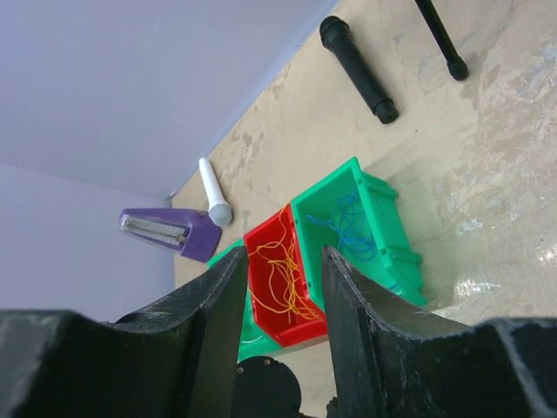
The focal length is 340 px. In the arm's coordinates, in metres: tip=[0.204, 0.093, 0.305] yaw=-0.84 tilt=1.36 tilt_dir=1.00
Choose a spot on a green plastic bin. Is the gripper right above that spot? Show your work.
Green plastic bin: at (393, 267)
Going straight down, the gripper lands at: (521, 299)
Error right in the image ≈ -0.085 m
Error up in the image ≈ 0.035 m
Image right, in the arm's axes = (cos(yaw), sin(yaw)) = (cos(-0.84), sin(-0.84)) = (0.667, -0.745)
Image up, in the arm's axes = (-sin(yaw), cos(yaw)) = (0.745, 0.667)
Move = error right · image right + error up · image up = -0.085 · (0.667, -0.745) + 0.035 · (0.745, 0.667) = (-0.031, 0.087) m
Target = tip + move = (0.204, 0.093) + (-0.031, 0.087) = (0.173, 0.180) m
Length of the move = √((-0.031)² + 0.087²) = 0.092 m
Lined up (within 0.02 m)? 0.092 ≥ 0.02, so no
